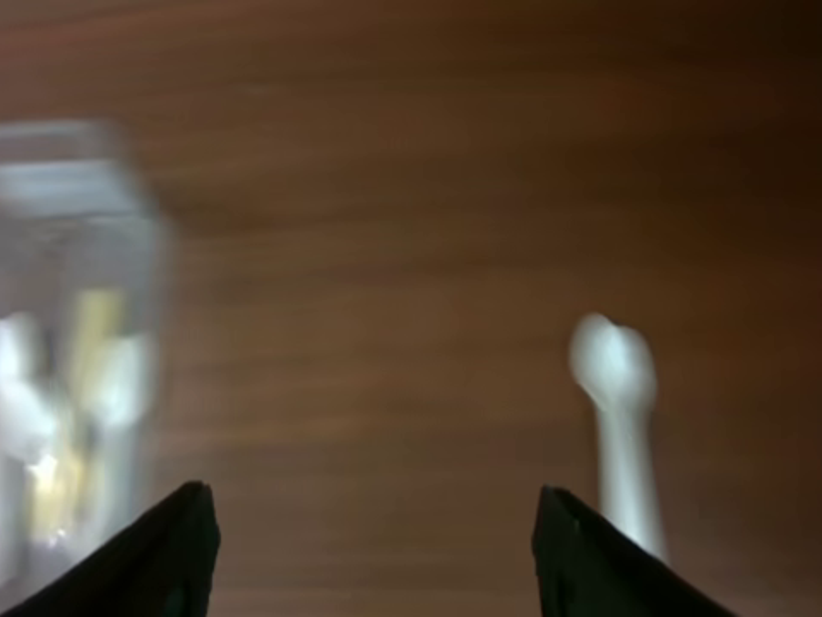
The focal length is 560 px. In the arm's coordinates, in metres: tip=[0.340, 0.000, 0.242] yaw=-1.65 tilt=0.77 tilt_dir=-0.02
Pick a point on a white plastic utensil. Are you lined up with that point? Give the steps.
White plastic utensil: pixel (612, 360)
Where the gripper would land, going straight down: (399, 504)
Gap right in the image ≈ 0.137 m
Gap up in the image ≈ 0.086 m
Image right, in the arm's axes = (cos(yaw), sin(yaw)) = (cos(-1.65), sin(-1.65)) = (-0.079, -0.997)
Image up, in the arm's axes = (-sin(yaw), cos(yaw)) = (0.997, -0.079)
Move = gap right * image right + gap up * image up = 0.137 * (-0.079, -0.997) + 0.086 * (0.997, -0.079) = (0.075, -0.143) m
Target = tip + move = (0.340, 0.000) + (0.075, -0.143) = (0.415, -0.143) m
Distance to move = sqrt(0.075^2 + (-0.143)^2) = 0.161 m
Lined up (within 0.02 m)? 0.161 >= 0.02, so no
